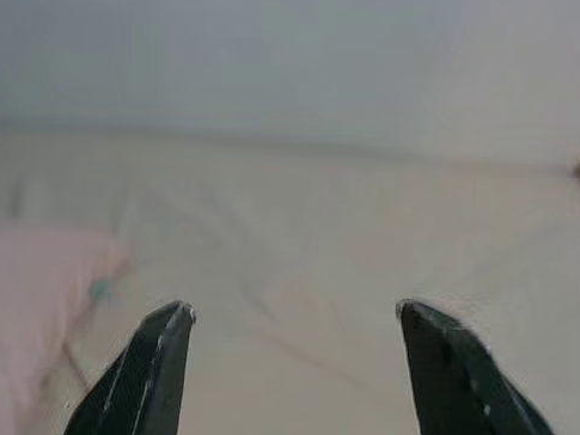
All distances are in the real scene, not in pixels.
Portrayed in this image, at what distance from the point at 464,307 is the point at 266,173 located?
1.294 feet

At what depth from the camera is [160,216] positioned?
0.735 m

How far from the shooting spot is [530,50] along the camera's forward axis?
2.956 ft

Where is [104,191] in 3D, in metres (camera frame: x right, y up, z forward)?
(-0.296, 0.041, 0.768)

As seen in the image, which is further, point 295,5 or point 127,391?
point 295,5

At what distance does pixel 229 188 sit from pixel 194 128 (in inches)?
7.59

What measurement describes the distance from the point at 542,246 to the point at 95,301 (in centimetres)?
69.3

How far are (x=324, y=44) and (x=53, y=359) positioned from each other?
26.21 inches

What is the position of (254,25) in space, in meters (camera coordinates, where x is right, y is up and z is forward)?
(-0.062, 0.329, 0.846)

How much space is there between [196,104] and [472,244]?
0.544m

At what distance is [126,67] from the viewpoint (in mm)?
866

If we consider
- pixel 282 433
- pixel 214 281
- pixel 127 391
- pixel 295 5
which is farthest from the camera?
pixel 295 5

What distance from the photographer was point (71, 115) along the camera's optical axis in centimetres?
90.6

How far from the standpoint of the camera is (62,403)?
0.468 m

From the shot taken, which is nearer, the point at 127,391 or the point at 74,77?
the point at 127,391

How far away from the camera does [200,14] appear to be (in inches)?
32.71

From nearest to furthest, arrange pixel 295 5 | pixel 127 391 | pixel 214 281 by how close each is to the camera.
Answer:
1. pixel 127 391
2. pixel 214 281
3. pixel 295 5

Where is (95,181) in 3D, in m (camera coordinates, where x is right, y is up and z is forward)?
(-0.319, 0.060, 0.785)

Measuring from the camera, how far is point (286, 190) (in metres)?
0.830

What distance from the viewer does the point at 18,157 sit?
81.8 centimetres

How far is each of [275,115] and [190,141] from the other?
16.9cm

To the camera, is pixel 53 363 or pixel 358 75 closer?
pixel 53 363

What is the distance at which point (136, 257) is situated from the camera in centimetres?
65.7
